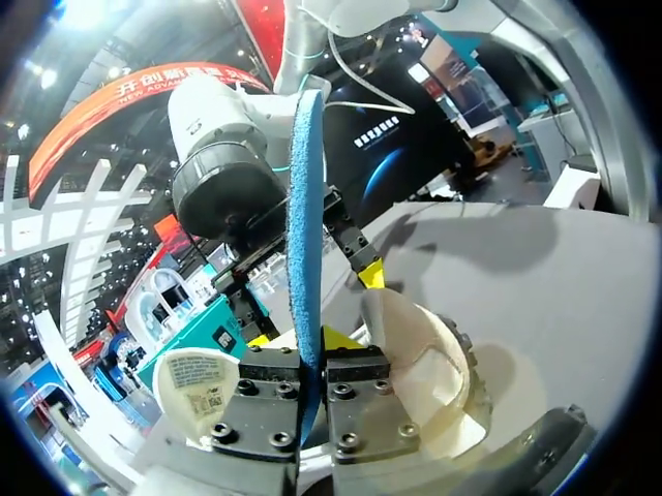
the insole located at [304, 216] camera distance (meters)	0.07
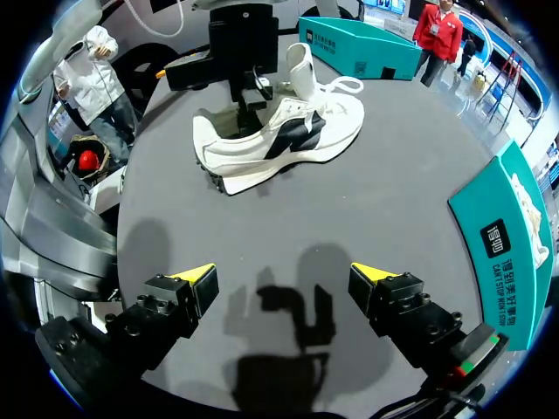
point [210, 101] camera distance (meters)	0.40
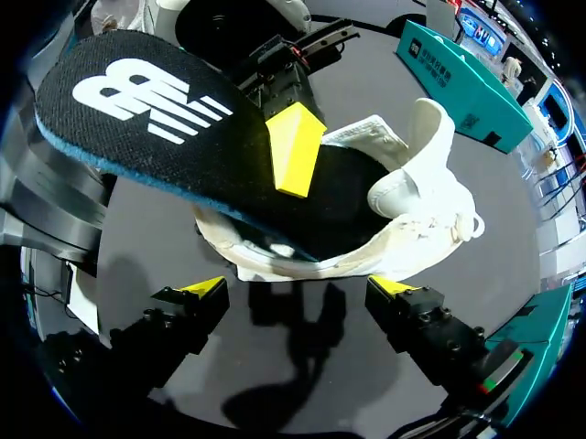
point [219, 327] camera distance (meters)	0.16
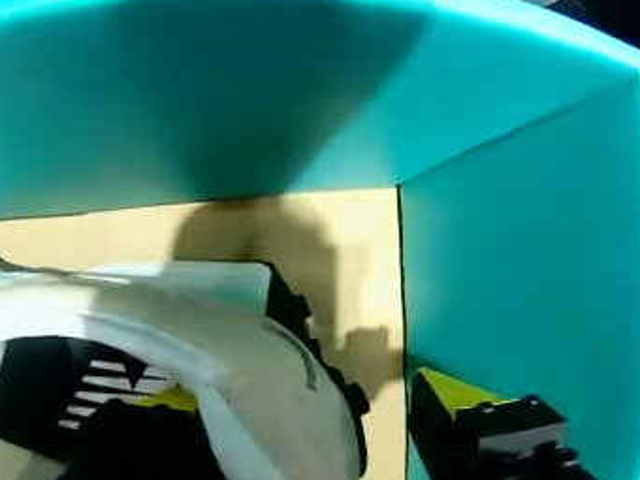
point [283, 228] camera distance (meters)	0.17
